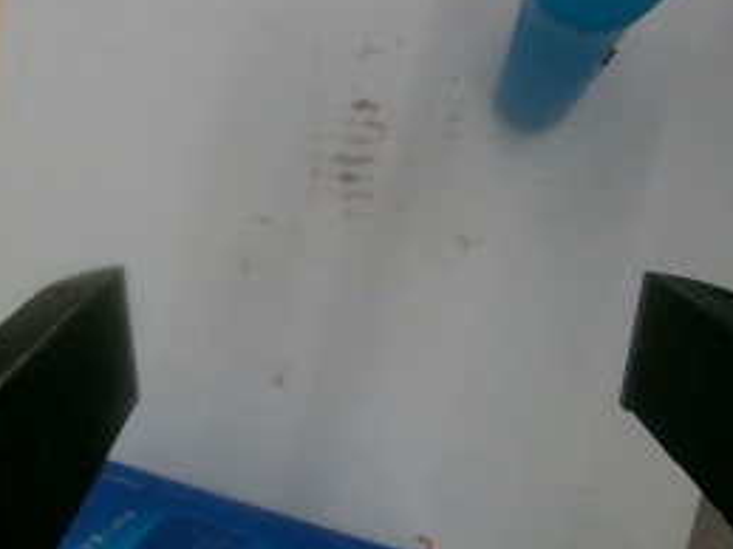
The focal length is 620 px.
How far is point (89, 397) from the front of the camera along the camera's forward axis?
0.269 ft

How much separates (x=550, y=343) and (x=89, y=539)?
0.278 metres

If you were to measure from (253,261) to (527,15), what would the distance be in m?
0.217

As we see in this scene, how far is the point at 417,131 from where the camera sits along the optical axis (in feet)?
1.237

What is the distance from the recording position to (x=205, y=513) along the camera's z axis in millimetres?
365

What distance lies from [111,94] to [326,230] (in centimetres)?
17.2

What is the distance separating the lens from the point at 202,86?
1.281 feet

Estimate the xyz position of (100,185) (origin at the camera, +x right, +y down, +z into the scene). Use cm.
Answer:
(-17.9, -6.0, 39.9)

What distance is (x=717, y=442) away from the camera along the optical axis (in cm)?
8.2

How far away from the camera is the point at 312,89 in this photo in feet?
1.257

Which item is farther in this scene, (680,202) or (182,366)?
(182,366)

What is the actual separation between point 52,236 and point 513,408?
1.055 feet

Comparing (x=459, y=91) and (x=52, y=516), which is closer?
(x=52, y=516)

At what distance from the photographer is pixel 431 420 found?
379mm

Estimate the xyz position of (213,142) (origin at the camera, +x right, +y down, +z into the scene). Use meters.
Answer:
(-0.099, -0.085, 0.390)

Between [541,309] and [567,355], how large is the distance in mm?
30

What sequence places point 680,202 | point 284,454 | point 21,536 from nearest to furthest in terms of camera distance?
point 21,536 < point 680,202 < point 284,454

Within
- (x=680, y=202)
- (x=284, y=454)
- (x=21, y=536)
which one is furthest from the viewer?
(x=284, y=454)

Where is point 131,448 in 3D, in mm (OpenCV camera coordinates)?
(-158, 117, 400)

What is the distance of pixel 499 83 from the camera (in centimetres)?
35.7

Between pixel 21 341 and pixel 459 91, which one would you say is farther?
pixel 459 91

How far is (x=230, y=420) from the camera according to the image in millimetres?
392

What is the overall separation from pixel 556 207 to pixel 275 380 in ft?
0.657
